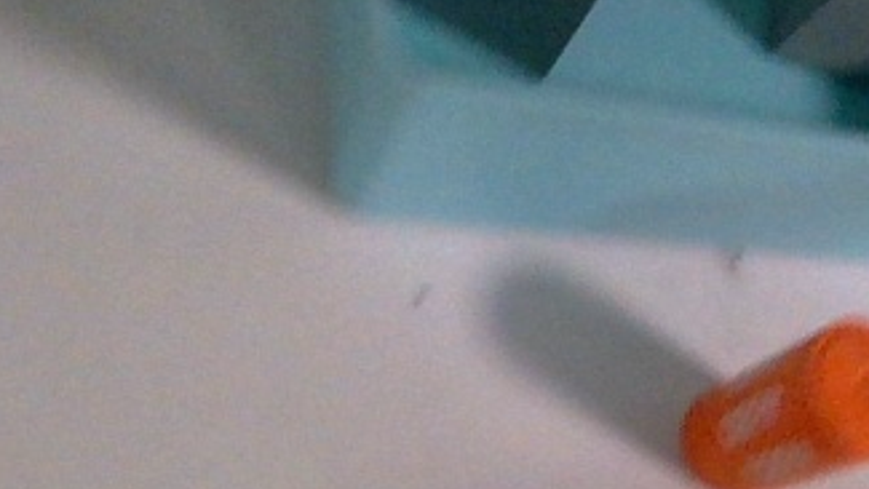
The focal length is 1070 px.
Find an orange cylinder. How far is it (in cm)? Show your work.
Position in the image: (835, 402)
Edge pixels: (780, 356), (820, 475)
Span in the image = sqrt((820 - 780)^2 + (475 - 356)^2) = 126 px
Actual span ≈ 4.1 cm
Distance = focal length * actual span / span in the image = 1070 * 4.1 / 126 = 34.8 cm
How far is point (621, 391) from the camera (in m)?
0.391
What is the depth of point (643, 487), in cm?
38.5
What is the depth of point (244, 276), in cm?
34.5
